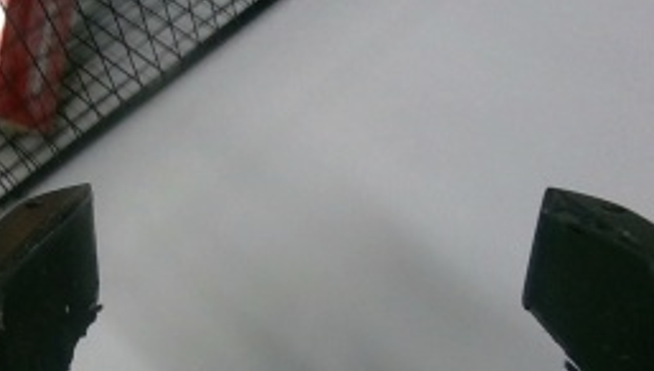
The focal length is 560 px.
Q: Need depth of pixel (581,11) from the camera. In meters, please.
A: 0.307 m
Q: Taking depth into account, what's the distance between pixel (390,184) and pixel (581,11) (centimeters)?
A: 15.0 cm
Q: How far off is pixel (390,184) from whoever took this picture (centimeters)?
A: 24.6 cm
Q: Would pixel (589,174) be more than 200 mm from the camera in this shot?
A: yes
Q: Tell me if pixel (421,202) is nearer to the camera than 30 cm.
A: yes
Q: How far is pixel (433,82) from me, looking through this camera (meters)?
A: 0.278 m
